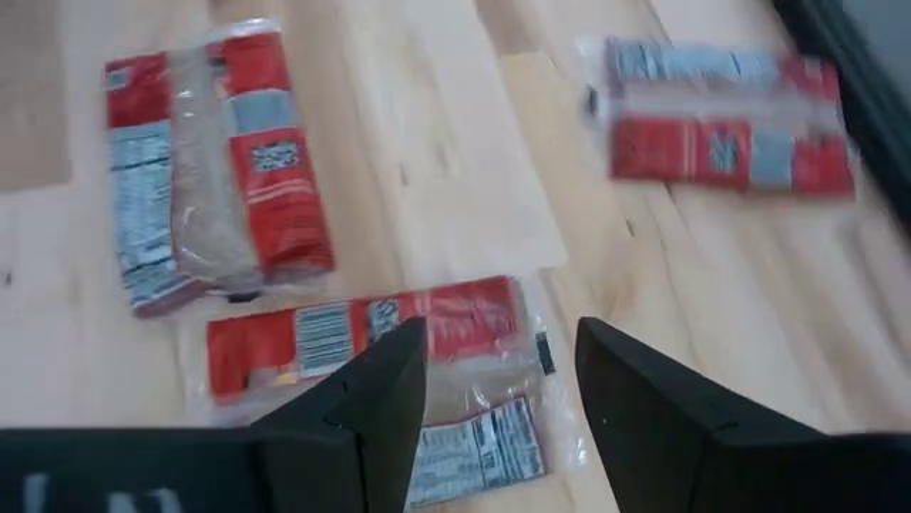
[request] what sideways move puts the gripper in line with the popcorn bag located at (229, 193)?
Options: right by 13.5 centimeters | left by 13.5 centimeters
[reply] left by 13.5 centimeters
[request] What is the forward (approach-axis) distance from the jaw tips to the popcorn bag located at (229, 193)?
Options: 7.1 centimeters | 14.6 centimeters
[reply] 14.6 centimeters
